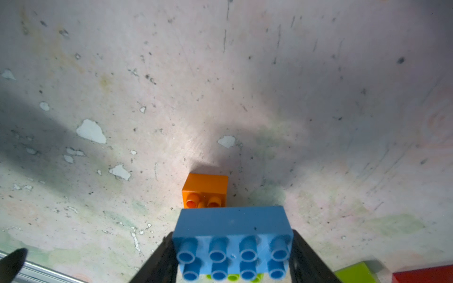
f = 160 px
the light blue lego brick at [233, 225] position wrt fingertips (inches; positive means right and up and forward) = 0.1, 0.6, -0.2
